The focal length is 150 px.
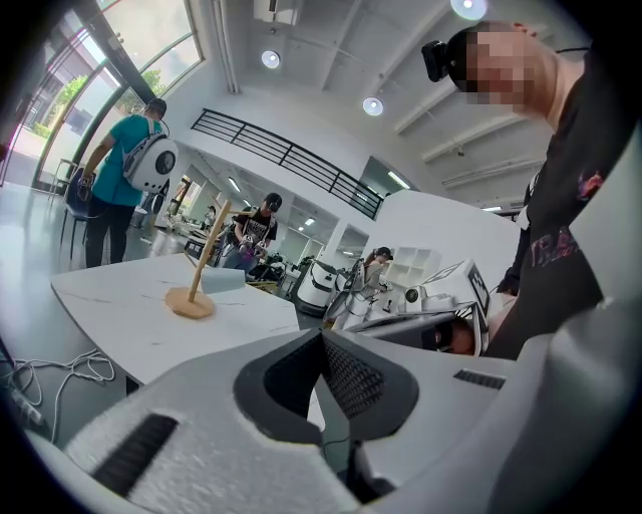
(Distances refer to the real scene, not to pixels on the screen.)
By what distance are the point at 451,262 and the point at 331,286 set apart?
2.15 metres

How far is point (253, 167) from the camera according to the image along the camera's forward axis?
3317mm

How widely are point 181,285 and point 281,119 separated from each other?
4887 mm

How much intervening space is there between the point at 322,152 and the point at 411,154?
299.8 centimetres

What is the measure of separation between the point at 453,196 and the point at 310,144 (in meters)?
5.32

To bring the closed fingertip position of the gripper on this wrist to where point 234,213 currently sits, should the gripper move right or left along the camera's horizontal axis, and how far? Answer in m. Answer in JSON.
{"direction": "left", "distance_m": 0.266}

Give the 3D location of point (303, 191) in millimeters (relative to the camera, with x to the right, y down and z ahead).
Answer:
(-448, -1627, 3644)

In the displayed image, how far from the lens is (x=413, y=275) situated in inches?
82.70

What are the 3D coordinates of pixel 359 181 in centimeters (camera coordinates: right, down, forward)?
(106.2, -205.8, 387.9)

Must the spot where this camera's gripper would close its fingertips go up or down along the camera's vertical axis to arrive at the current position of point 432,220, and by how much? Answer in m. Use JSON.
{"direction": "up", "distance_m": 0.686}

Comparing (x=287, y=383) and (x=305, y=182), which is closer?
(x=287, y=383)

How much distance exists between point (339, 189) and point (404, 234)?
2086mm

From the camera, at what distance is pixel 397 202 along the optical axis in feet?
11.44

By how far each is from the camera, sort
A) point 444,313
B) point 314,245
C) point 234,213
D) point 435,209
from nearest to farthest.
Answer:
point 444,313 < point 234,213 < point 435,209 < point 314,245

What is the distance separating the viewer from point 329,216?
407.8 centimetres

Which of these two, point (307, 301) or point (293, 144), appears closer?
point (307, 301)

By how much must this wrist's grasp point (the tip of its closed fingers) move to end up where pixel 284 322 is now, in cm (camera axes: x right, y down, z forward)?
(-16.2, 22.9, 48.5)

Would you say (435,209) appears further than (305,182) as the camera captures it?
No

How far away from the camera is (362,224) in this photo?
4.06 meters

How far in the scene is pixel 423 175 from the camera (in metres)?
4.12

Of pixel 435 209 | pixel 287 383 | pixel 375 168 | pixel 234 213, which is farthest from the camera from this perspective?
pixel 375 168

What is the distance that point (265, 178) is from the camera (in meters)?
3.42

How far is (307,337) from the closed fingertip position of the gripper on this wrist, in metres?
0.03

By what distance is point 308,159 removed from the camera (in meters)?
3.59

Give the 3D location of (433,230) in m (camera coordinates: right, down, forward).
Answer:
(1.930, -0.431, 2.233)

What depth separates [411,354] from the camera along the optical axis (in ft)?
0.21

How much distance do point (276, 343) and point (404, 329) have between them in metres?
0.09
